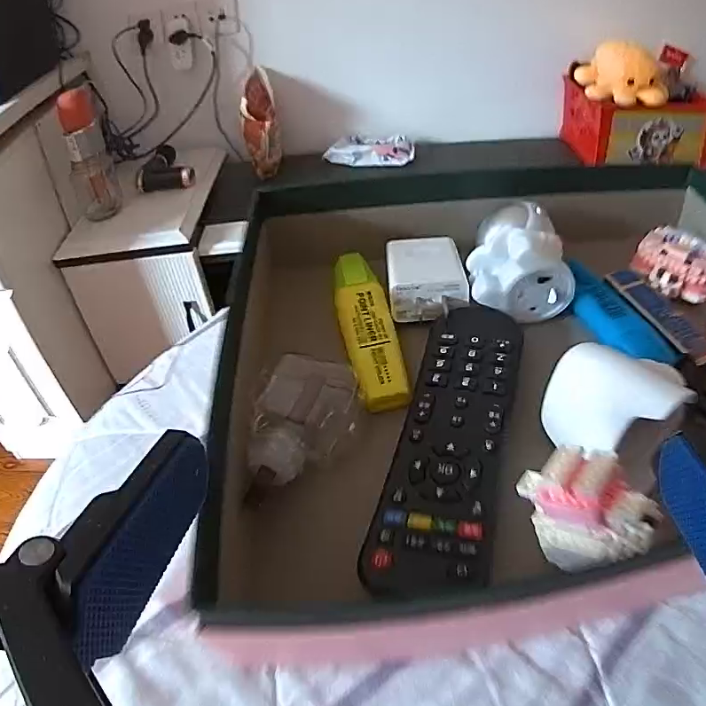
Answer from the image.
### checking depth order, the yellow highlighter near (x=364, y=322) or the black remote near (x=429, y=538) nearer the camera?
Looks like the black remote.

### Can the hand, opened 1 centimeter, get around the yellow highlighter near (x=364, y=322)?
no

